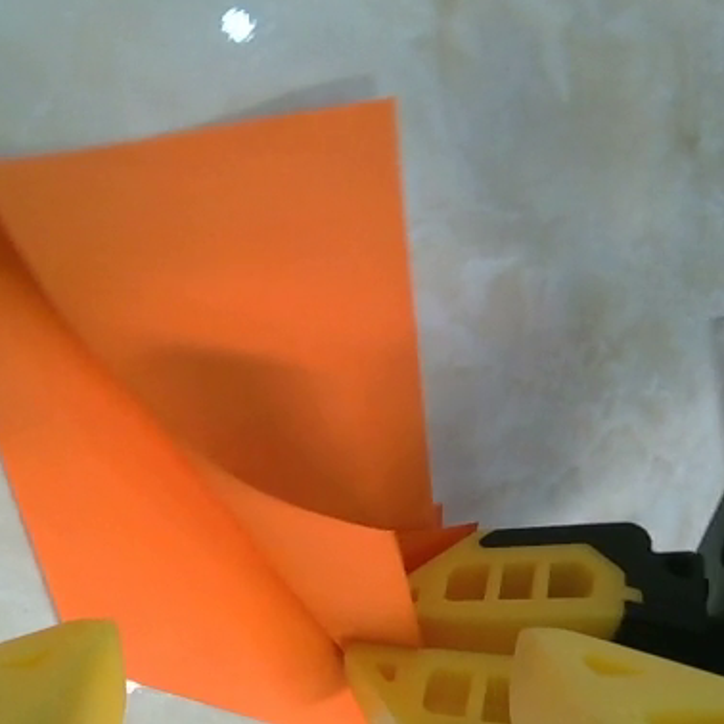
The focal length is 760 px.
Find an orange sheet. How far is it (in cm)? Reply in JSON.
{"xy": [182, 311], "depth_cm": 14.1}
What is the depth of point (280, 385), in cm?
15.8
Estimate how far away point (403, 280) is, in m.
0.179
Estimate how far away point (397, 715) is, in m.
0.150
